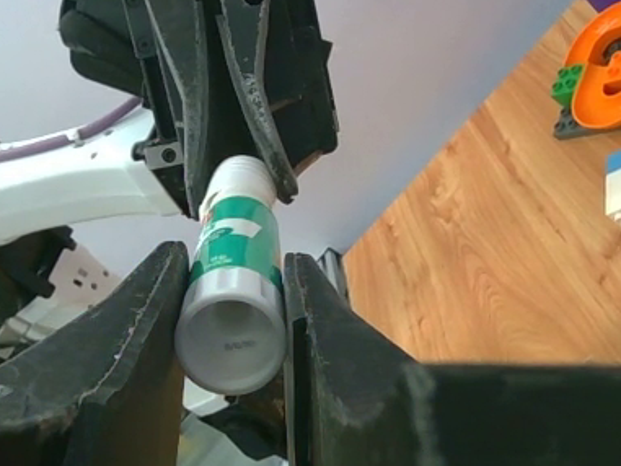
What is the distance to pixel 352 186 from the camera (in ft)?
3.011

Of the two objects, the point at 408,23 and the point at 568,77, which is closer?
the point at 568,77

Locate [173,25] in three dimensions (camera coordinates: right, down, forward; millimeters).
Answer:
(-48, -72, 237)

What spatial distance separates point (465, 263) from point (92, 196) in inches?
15.48

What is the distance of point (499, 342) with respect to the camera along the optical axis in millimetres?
605

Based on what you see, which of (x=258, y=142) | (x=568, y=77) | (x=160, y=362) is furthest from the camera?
(x=568, y=77)

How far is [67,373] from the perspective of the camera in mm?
81

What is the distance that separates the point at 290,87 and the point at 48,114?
0.652 meters

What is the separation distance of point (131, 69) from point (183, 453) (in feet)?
2.624

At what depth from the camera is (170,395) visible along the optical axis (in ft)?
0.393

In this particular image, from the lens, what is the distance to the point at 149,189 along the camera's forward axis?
0.424 meters

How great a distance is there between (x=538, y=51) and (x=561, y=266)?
0.301 meters

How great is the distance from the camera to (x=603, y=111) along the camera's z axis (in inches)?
23.42

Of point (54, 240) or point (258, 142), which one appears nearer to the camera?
point (258, 142)

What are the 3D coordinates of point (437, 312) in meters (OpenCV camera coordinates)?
(0.122, 0.076, 0.700)

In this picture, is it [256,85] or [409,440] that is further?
[256,85]

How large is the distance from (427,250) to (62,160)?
441mm

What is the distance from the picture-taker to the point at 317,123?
0.890 feet

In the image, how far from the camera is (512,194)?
0.691 metres

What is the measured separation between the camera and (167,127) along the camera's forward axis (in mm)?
287

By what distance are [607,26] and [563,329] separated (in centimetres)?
28.9

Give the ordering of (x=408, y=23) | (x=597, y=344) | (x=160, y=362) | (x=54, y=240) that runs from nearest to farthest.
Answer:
(x=160, y=362) < (x=597, y=344) < (x=54, y=240) < (x=408, y=23)

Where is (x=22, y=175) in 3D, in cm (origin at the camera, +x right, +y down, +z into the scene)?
(-19.1, -3.8, 44.8)
